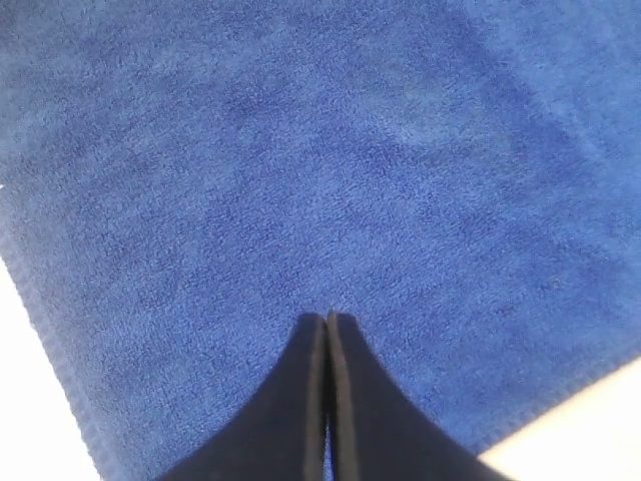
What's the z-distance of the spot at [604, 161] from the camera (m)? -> ~0.182 metres.
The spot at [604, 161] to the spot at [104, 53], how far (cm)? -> ~18.6 centimetres.
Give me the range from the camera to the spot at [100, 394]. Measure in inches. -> ~6.3 inches.
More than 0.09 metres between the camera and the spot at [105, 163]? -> Yes.
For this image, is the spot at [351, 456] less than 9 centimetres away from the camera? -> Yes.
